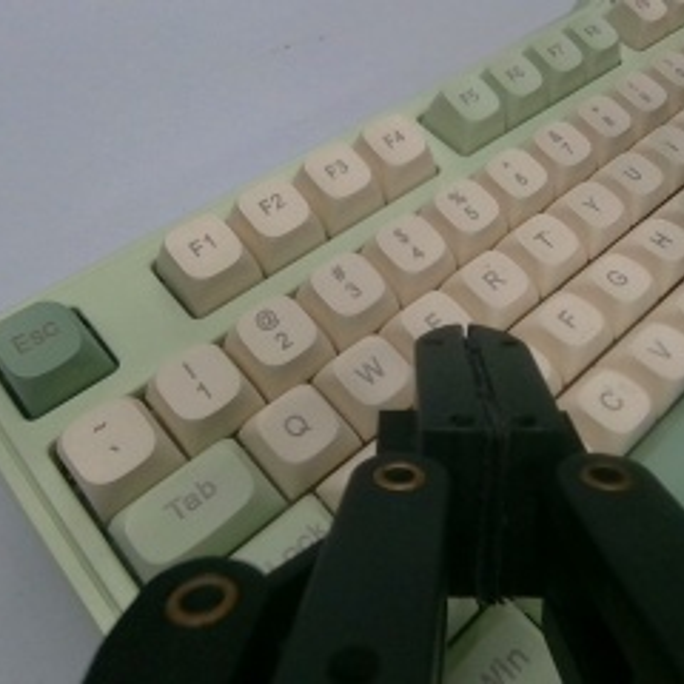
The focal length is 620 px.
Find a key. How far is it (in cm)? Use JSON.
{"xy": [121, 454], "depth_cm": 11.2}
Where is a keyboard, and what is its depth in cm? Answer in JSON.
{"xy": [522, 206], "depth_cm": 15.8}
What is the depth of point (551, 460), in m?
0.07
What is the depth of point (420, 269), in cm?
14.2
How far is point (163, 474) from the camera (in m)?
0.12
